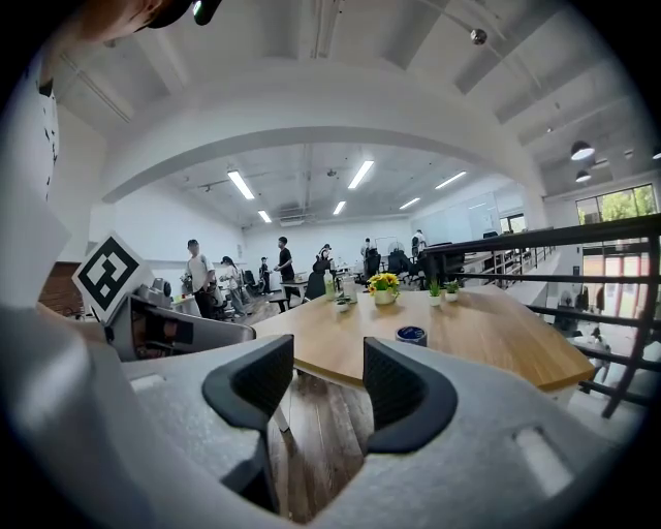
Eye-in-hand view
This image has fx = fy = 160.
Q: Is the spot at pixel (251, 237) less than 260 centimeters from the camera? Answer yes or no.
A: No.
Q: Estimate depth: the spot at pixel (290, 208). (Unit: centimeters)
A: Roughly 559.4 centimeters.
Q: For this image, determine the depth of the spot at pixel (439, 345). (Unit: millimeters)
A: Maybe 353 millimeters.
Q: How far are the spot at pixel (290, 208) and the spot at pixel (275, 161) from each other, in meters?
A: It's about 2.631 meters.
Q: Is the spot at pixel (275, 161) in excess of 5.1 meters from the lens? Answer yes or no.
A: No.
